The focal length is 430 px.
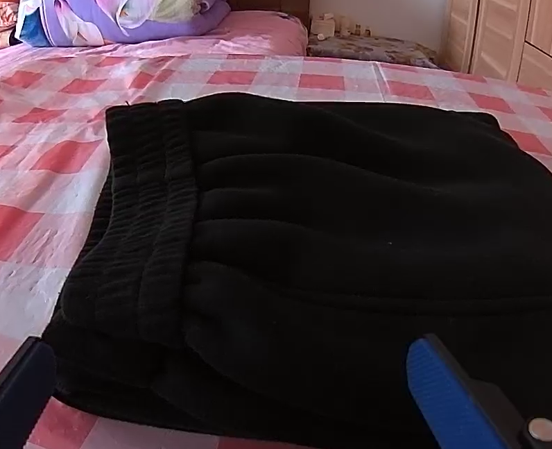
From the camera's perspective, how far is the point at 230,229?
0.170m

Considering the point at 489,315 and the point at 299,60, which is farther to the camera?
the point at 299,60

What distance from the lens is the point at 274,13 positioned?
59.69 inches

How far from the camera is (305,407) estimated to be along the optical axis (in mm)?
126

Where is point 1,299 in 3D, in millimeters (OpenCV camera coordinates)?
(-165, 46, 216)

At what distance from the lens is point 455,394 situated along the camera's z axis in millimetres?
87

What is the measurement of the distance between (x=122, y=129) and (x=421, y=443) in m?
0.211

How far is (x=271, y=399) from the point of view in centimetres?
13.2

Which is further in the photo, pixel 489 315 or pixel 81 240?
pixel 81 240

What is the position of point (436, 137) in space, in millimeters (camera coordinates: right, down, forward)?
(107, -56, 265)

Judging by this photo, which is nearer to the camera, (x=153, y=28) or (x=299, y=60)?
(x=299, y=60)

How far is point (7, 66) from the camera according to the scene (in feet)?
3.286

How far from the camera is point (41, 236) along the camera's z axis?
0.265 m

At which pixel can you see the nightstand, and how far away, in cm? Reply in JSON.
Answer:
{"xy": [378, 49], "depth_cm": 152.4}

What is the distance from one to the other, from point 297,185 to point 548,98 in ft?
1.794

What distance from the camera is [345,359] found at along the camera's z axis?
13.2 cm

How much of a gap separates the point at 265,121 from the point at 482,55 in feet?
4.489

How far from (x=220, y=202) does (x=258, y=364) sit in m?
0.087

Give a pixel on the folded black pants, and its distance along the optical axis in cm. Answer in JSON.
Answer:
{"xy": [346, 251], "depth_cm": 17.2}
